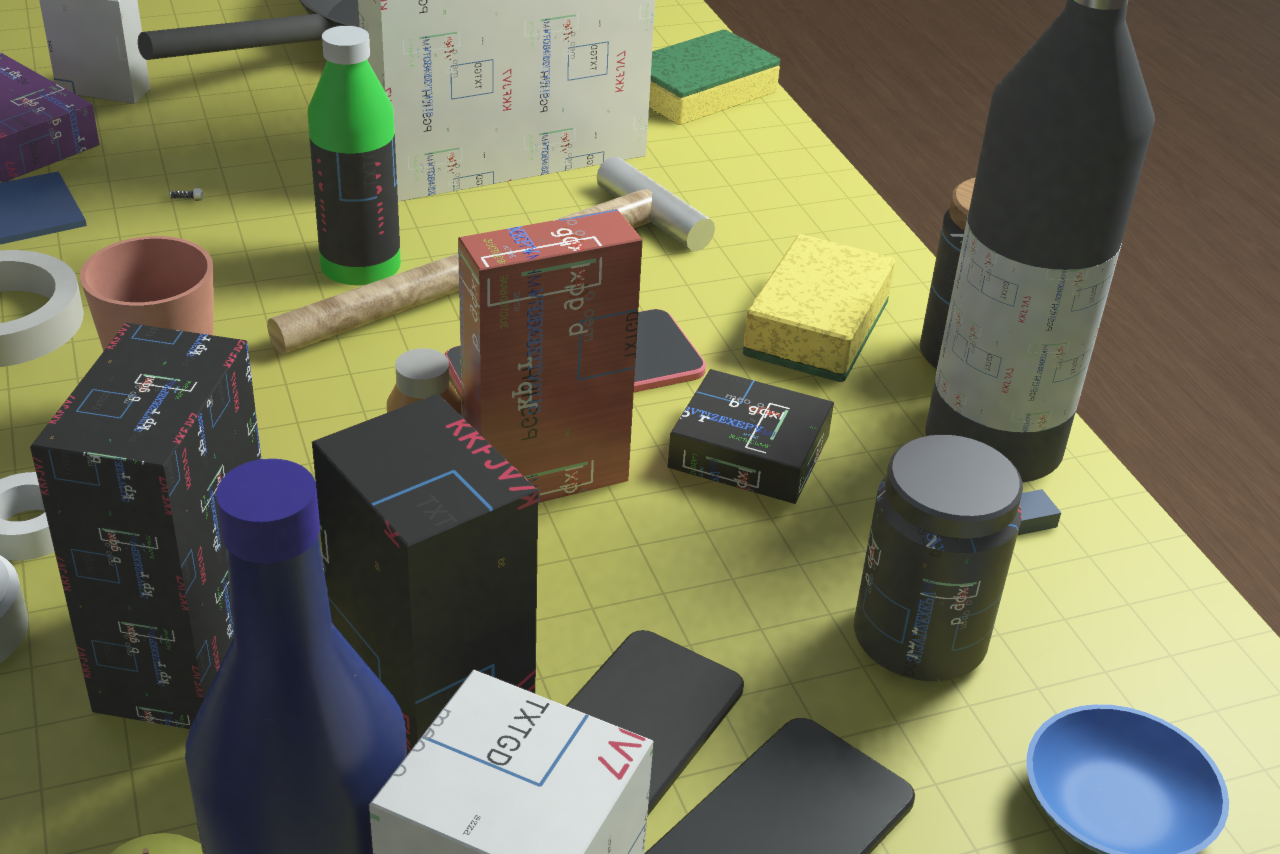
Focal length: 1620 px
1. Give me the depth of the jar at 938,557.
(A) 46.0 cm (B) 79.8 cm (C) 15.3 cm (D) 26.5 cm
B
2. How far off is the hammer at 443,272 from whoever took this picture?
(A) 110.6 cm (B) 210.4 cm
A
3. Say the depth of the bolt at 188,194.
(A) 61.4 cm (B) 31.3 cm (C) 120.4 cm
C
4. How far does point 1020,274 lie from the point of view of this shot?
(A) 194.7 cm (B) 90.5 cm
B
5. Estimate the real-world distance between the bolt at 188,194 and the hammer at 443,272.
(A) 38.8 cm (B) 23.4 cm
B
